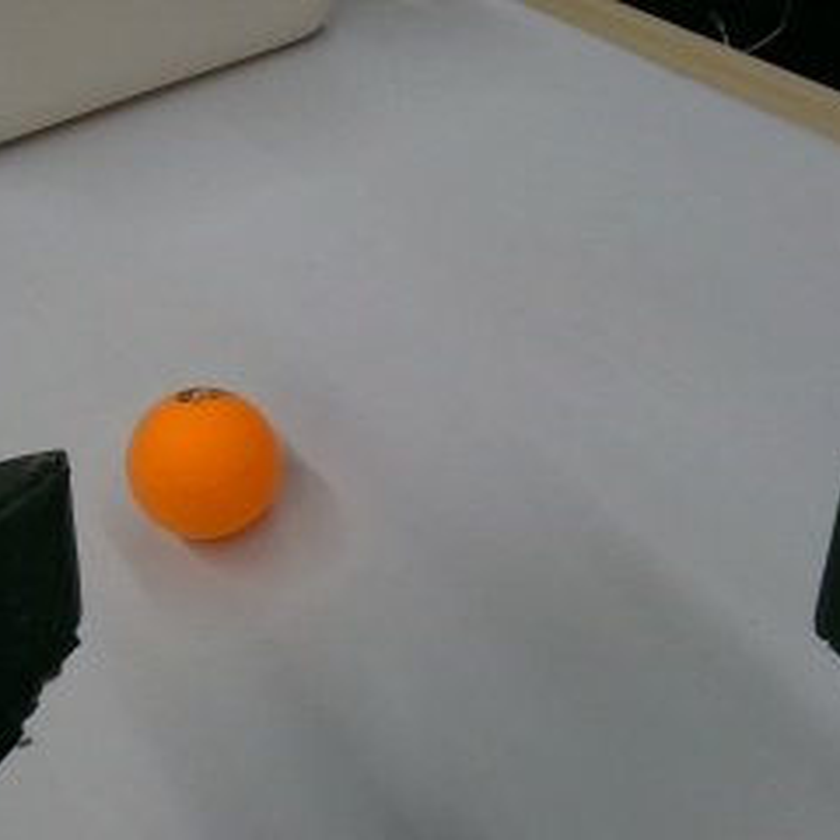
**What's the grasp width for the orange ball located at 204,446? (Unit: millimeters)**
38mm.

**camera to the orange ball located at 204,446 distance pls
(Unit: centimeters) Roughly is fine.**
19cm.

